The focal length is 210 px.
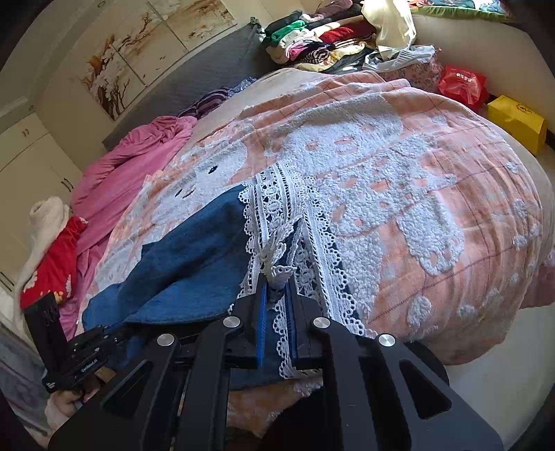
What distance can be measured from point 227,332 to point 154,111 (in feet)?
7.958

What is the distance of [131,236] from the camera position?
1.556 ft

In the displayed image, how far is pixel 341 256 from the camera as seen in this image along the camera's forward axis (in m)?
0.161

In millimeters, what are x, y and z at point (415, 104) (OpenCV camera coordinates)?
(214, -189, 232)

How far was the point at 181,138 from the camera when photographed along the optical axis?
108.4cm

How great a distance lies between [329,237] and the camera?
16.6 centimetres

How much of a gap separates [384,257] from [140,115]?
99.59 inches

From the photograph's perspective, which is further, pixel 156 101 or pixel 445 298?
pixel 156 101

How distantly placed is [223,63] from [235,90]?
378 mm

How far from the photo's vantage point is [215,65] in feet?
5.044

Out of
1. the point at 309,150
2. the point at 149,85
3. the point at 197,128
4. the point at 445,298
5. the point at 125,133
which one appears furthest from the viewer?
the point at 125,133

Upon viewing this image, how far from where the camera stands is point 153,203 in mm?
591

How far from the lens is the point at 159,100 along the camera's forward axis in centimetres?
166.9

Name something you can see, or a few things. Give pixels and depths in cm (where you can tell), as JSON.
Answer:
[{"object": "pink quilt", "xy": [139, 156], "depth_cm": 84.5}, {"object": "yellow box", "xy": [517, 121]}, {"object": "red bag", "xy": [461, 83]}]

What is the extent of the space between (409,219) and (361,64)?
1655 millimetres

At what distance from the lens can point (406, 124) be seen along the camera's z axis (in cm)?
23.4

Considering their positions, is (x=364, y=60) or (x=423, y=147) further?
(x=364, y=60)

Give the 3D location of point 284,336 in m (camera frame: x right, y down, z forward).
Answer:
(0.007, 0.076, 0.136)
